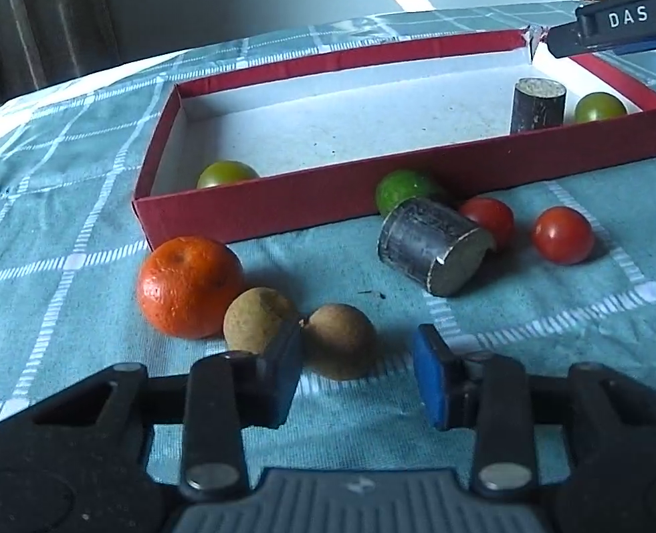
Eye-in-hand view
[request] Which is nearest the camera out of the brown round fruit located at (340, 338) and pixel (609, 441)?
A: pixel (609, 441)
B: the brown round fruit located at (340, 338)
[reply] A
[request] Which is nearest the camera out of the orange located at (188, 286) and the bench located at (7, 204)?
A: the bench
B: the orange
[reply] B
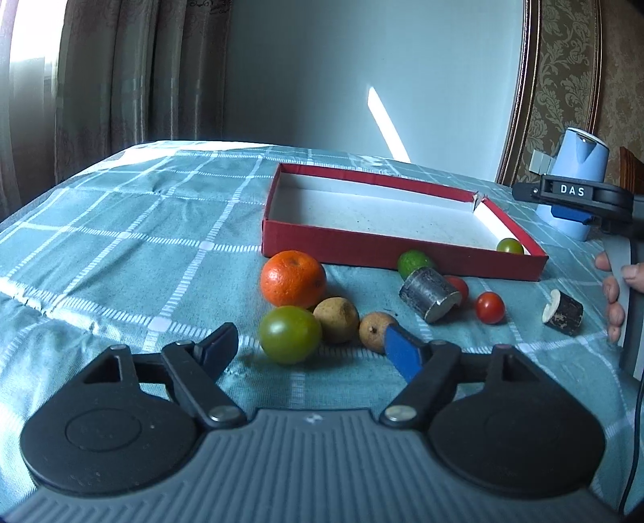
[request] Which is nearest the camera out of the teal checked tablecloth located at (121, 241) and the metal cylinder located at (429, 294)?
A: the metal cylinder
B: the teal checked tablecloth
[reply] A
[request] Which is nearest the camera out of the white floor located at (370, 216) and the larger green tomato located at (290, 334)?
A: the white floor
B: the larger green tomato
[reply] B
